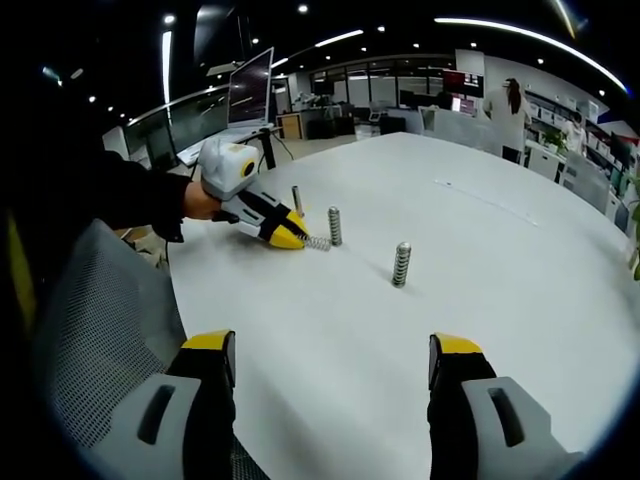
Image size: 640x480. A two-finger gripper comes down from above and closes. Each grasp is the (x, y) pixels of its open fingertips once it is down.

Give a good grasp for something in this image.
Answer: [[386, 260], [417, 272]]

